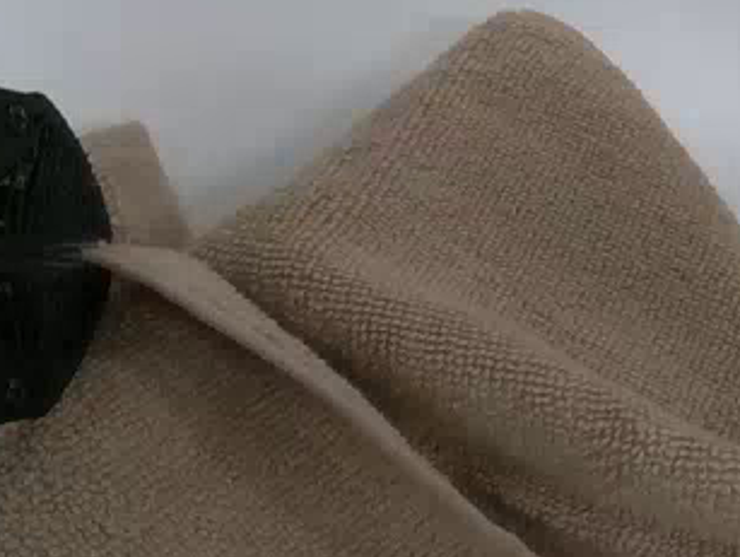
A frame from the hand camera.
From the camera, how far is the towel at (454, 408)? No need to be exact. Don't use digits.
nineteen centimetres
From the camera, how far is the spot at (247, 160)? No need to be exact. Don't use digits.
twenty-five centimetres
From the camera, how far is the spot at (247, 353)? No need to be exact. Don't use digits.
nineteen centimetres
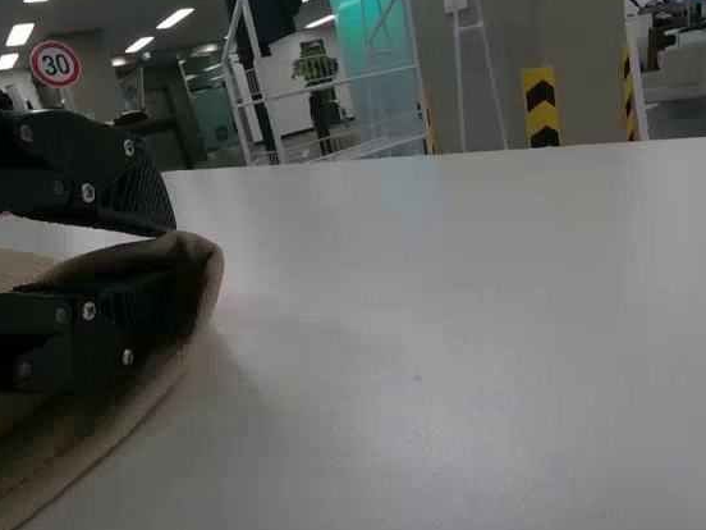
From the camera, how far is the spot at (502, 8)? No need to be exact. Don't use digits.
two hundred three centimetres
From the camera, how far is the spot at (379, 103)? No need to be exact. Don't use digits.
two hundred sixty-six centimetres
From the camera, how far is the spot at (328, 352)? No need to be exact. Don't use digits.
seventeen centimetres
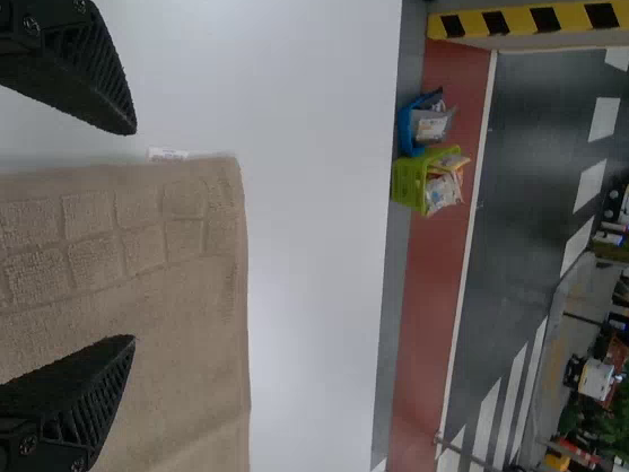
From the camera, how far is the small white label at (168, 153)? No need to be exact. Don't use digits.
twenty-seven centimetres
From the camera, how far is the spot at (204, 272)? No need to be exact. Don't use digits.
thirty-one centimetres
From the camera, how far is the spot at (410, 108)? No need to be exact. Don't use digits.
one hundred ninety-four centimetres
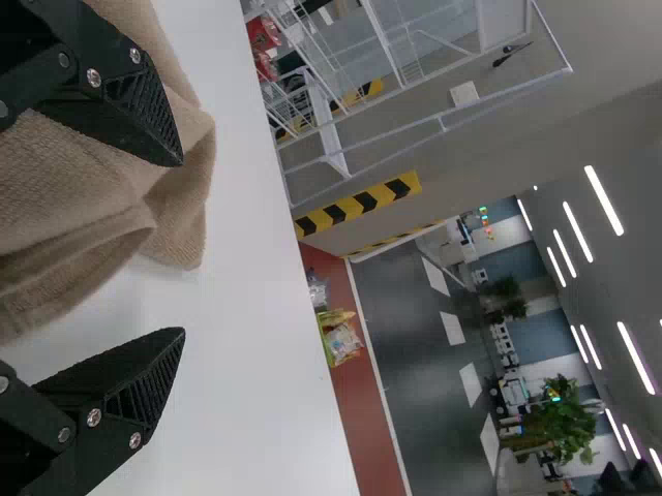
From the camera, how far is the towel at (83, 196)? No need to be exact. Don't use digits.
seventeen centimetres
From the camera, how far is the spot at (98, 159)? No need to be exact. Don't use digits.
seventeen centimetres
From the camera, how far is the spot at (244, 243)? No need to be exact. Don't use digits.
thirty-seven centimetres
